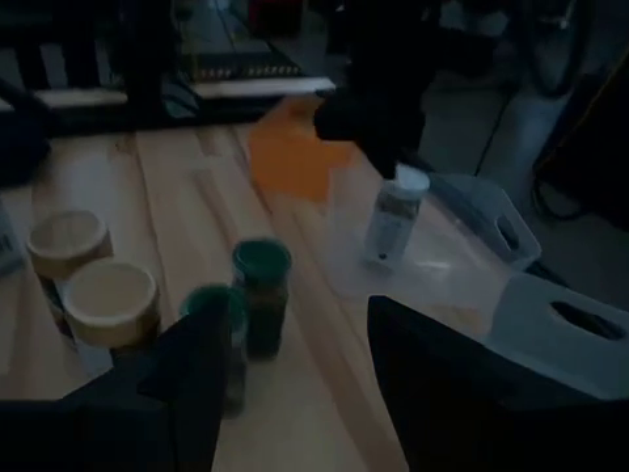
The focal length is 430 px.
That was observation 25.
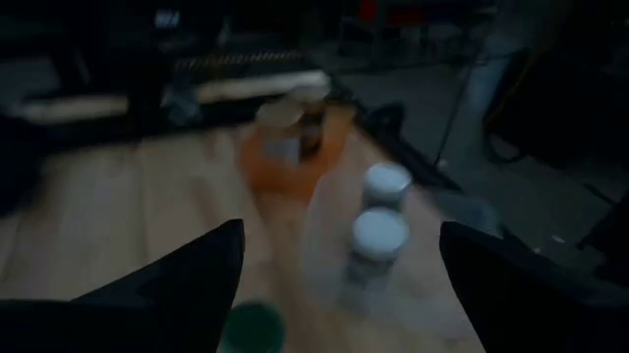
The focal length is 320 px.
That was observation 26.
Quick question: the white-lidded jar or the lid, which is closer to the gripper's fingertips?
the lid

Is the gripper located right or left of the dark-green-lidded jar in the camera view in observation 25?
right

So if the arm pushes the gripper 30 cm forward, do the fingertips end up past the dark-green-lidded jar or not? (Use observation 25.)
yes

